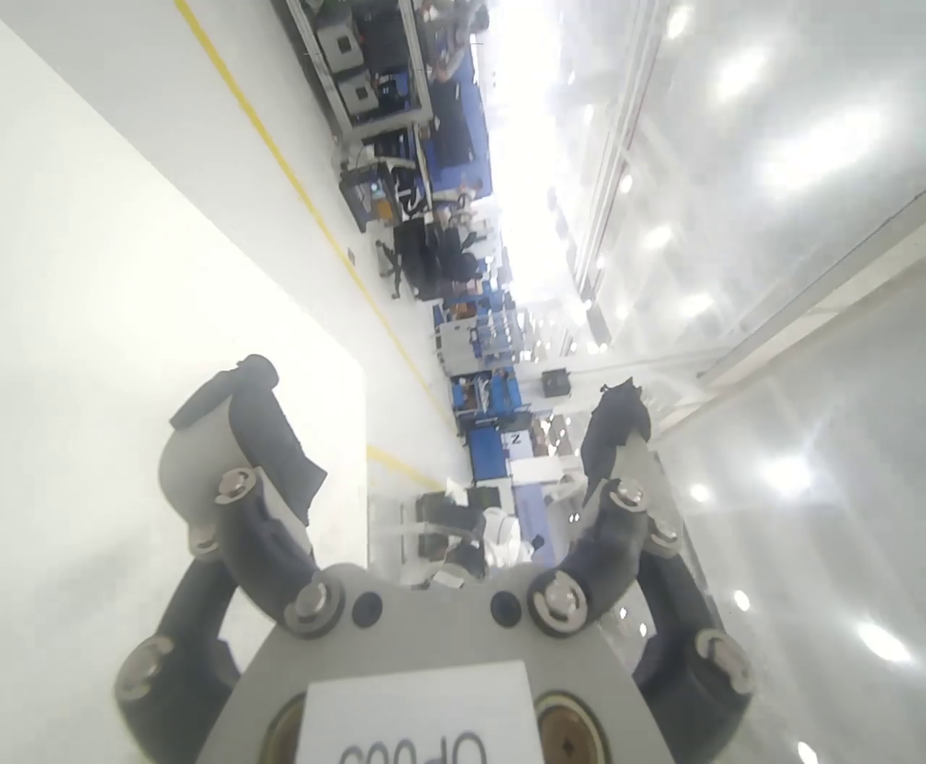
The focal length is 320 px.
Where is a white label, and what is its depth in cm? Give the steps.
Pixel: (464, 715)
Edge pixels: (304, 712), (534, 712)
Span in the image = 534 − 304 = 230 px
True span ≈ 3.4 cm
Distance from the camera = focal length × true span / span in the image = 320 × 3.4 / 230 = 4.7 cm
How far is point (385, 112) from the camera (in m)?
2.837
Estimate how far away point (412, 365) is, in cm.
422.1
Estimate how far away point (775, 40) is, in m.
2.968
